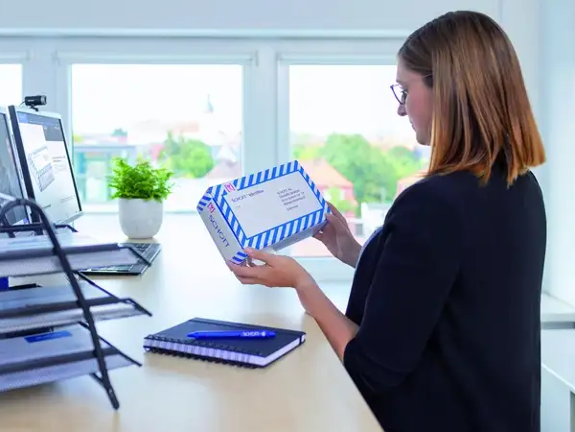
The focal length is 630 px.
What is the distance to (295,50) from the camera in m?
2.78

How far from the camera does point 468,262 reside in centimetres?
105

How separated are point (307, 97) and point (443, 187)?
1.89m

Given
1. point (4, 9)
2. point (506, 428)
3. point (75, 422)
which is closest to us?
point (75, 422)

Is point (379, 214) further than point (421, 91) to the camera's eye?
Yes

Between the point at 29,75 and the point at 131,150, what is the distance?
535mm

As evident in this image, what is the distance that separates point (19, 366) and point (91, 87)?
2.25m

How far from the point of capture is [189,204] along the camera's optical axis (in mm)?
2894

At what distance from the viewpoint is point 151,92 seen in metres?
2.81

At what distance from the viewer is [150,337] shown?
1.06m

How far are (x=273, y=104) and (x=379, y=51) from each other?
525 millimetres

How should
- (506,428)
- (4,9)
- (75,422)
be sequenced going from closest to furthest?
(75,422), (506,428), (4,9)

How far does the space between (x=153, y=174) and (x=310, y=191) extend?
41.0 inches

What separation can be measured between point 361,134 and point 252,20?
0.70 metres

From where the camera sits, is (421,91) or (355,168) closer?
(421,91)

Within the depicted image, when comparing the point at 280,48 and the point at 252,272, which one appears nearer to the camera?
the point at 252,272

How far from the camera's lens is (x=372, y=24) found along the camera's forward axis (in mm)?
2674

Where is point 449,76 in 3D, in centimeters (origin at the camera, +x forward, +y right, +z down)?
(112, 29, -25)

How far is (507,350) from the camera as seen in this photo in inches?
43.0

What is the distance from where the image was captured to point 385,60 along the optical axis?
9.33ft

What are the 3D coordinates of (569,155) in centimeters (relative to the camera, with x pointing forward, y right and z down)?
(257, 114, -25)

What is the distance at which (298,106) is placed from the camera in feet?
9.38

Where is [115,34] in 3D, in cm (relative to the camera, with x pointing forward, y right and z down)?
(269, -73, -77)
